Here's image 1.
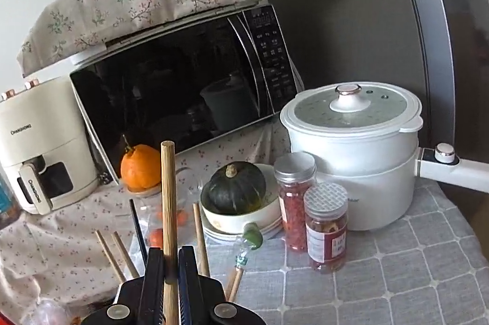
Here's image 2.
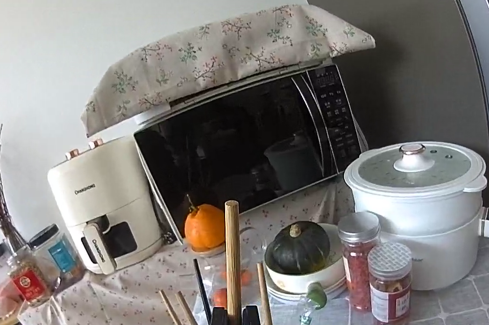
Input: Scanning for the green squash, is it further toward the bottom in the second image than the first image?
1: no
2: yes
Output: 2: yes
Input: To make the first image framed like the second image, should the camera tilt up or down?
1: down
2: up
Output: 2: up
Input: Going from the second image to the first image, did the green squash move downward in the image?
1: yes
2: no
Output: 2: no
